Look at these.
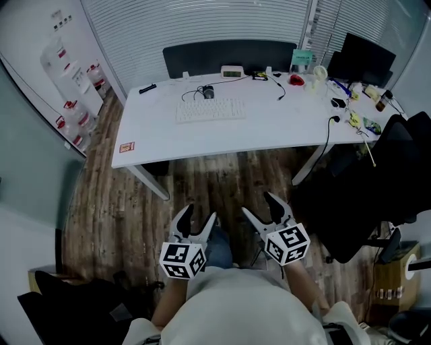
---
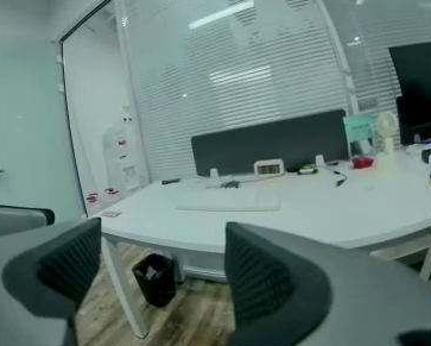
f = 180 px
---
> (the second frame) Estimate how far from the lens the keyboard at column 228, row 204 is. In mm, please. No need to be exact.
627 mm
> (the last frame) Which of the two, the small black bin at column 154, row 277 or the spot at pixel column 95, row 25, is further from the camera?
the spot at pixel column 95, row 25
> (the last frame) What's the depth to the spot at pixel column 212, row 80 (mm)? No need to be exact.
939 mm
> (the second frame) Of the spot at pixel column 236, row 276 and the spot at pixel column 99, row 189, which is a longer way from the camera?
the spot at pixel column 99, row 189
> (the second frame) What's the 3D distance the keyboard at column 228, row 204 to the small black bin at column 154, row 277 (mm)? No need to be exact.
763 mm
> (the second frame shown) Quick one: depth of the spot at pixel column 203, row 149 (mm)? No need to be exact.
994 mm
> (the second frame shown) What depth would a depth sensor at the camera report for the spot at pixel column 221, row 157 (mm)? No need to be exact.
985 mm
